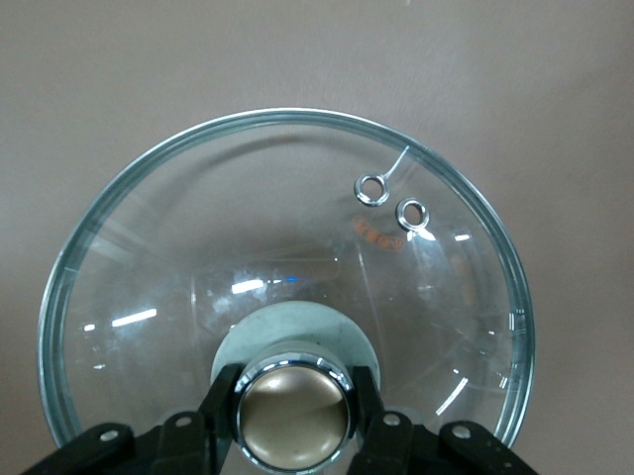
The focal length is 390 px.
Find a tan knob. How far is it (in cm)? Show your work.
Pixel: (293, 408)
Opposite edges: (240, 418), (348, 418)
Apparent span = 348 - 240 = 108 px
Real span ≈ 3.8 cm
Depth = focal length * real span / apparent span = 390 * 3.8 / 108 = 13.7 cm
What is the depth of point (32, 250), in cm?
23.1
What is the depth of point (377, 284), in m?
0.233
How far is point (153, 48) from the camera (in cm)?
21.5
